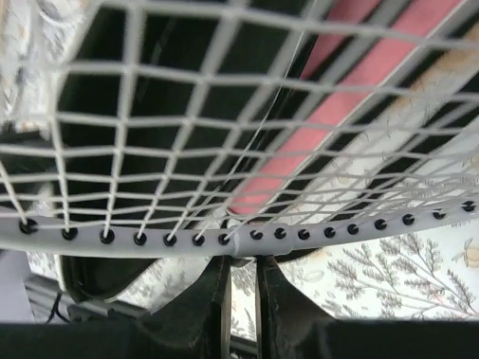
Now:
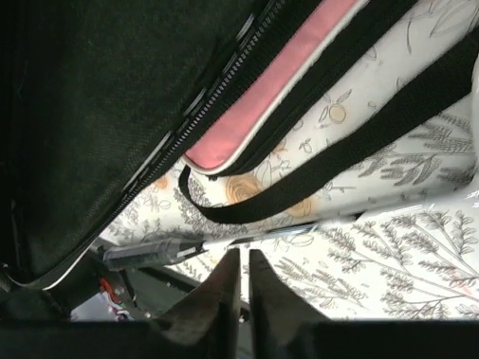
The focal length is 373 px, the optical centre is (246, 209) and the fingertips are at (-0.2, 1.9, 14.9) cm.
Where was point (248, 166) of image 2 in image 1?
[276, 209]
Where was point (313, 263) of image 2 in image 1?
[323, 295]
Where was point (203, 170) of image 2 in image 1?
[240, 216]
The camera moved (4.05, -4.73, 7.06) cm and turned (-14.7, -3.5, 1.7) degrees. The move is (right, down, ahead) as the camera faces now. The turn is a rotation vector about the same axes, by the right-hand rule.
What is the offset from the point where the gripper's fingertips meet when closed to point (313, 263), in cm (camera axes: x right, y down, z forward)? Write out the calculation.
Match in image 1: (323, 295)
Lens distortion: small
With the camera's turn undone = (323, 295) rotated by (14.7, 3.5, -1.7) degrees = (346, 196)
Disparity in y = 196 - 263 = -67 px
Pixels from centre = 196 - 209 = -13 px
Depth = (focal length · move down - pixels from centre · move ahead) / disparity = (373 · (-4.73) - (-13) · 7.06) / (-67) = (-1764.29 - (-91.78)) / (-67) = -1672.51 / (-67) = 25.0 cm
Right of the camera = (x - centre x) · depth / focal length = (313 - 246) · 25.0 / 373 = 4.5 cm
Down from the camera = (y - centre y) · depth / focal length = (263 - 209) · 25.0 / 373 = 3.6 cm
From the fingertips = (right, down, depth) - fingertips = (4.5, 3.6, 25.0) - (-0.2, 1.9, 14.9) = (4.7, 1.7, 10.1) cm
Would the fingertips close on that exact spot? no
